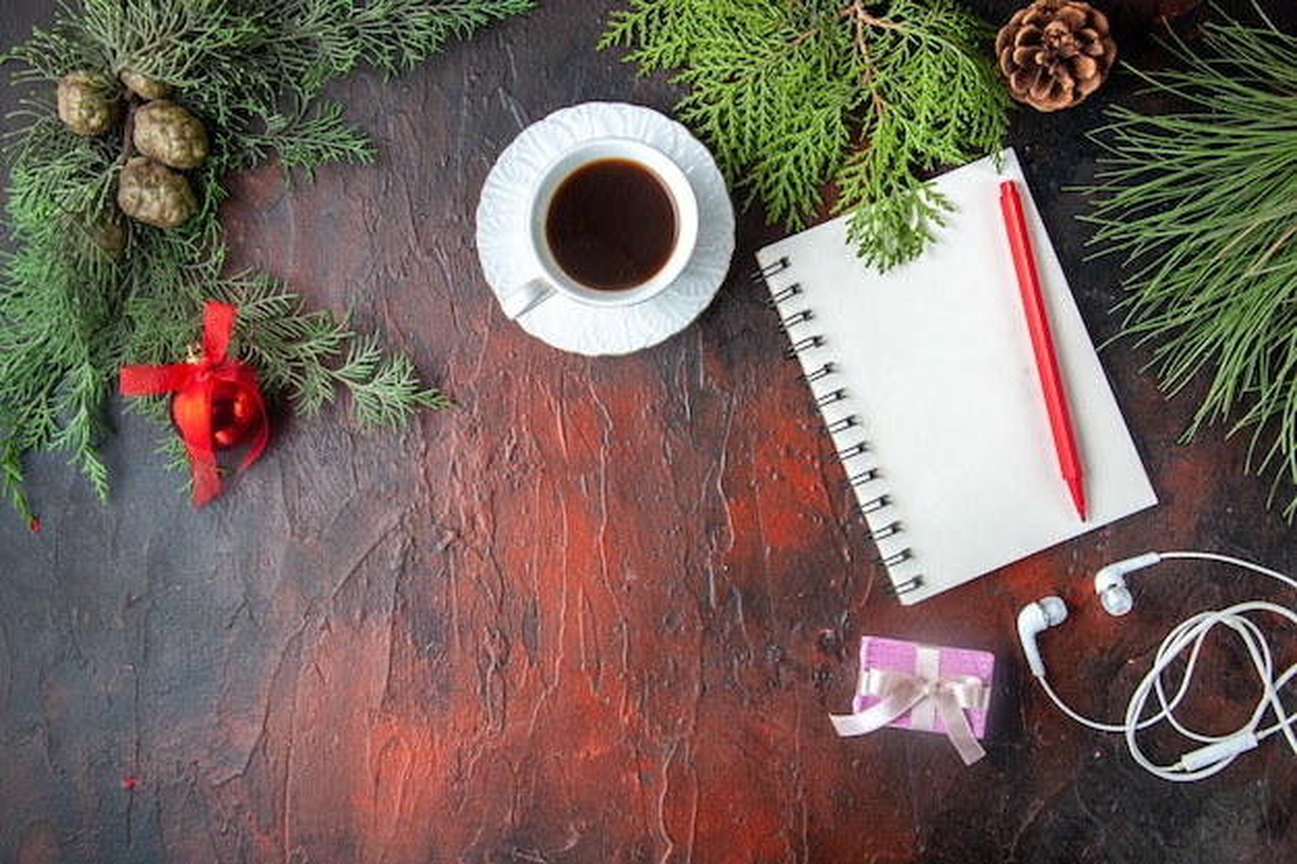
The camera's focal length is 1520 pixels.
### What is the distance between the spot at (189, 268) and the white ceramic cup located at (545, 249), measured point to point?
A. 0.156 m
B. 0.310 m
A. 0.156 m

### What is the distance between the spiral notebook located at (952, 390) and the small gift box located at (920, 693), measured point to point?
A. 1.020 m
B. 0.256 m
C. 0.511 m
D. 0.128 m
D. 0.128 m

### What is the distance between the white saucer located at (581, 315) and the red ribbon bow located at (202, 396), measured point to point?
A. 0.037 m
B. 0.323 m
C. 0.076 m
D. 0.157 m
D. 0.157 m

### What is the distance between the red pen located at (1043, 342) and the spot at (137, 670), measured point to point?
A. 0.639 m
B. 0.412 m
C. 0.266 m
B. 0.412 m

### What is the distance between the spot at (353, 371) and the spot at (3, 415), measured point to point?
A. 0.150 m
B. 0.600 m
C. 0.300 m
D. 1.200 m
A. 0.150 m

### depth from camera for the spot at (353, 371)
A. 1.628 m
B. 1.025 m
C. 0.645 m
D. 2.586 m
C. 0.645 m

